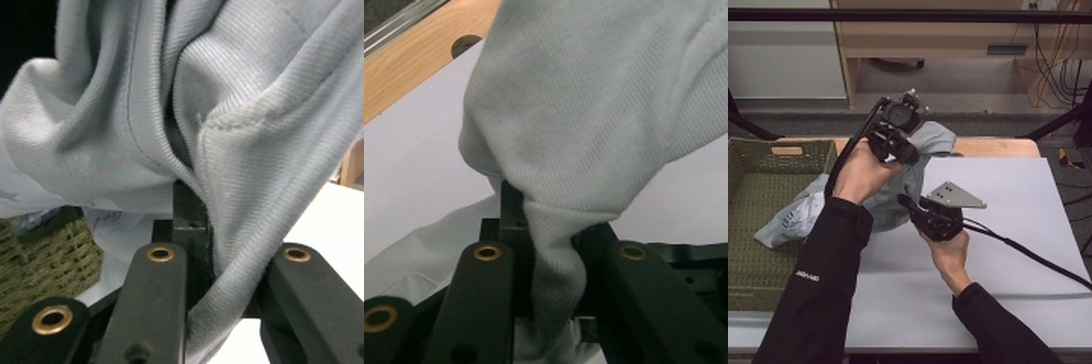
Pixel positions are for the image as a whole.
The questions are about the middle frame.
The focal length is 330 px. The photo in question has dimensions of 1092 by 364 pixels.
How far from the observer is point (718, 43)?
8.1 centimetres

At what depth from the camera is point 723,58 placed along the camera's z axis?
0.08m

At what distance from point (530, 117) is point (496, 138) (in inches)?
0.44

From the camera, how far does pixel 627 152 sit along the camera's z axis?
0.08 m

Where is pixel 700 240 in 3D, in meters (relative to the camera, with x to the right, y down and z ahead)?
(0.157, 0.060, 0.360)

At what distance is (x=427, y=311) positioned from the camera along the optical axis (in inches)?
2.51

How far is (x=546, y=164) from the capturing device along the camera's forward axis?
0.09 m

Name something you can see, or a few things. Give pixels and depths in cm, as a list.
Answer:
- garment [608,99]: 8.1 cm

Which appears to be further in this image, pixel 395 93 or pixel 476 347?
pixel 395 93

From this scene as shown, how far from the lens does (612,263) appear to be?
2.91 inches

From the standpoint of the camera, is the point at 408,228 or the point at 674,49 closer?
the point at 674,49

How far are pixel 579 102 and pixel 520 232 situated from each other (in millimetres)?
36

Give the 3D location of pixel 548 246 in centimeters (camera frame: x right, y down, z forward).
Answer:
(0.0, 1.6, 8.2)

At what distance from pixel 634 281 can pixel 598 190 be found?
0.03 m

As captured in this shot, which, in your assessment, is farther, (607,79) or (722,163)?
(722,163)

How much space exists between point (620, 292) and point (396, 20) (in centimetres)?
139.3

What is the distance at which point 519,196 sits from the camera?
0.10 metres

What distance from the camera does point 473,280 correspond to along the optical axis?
0.07 metres
